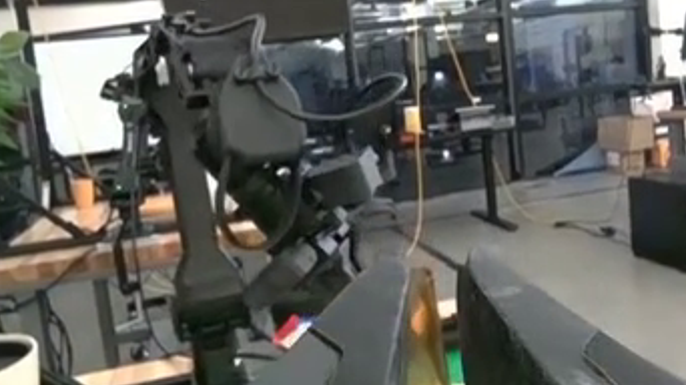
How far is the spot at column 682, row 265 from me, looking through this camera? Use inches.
125.1 in

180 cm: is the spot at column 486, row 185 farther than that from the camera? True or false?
true

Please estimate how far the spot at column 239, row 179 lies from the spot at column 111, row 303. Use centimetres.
212.6 cm

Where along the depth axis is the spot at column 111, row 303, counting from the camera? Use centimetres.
244.7 cm

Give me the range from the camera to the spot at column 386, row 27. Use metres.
4.545 m

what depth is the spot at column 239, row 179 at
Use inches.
20.0 in

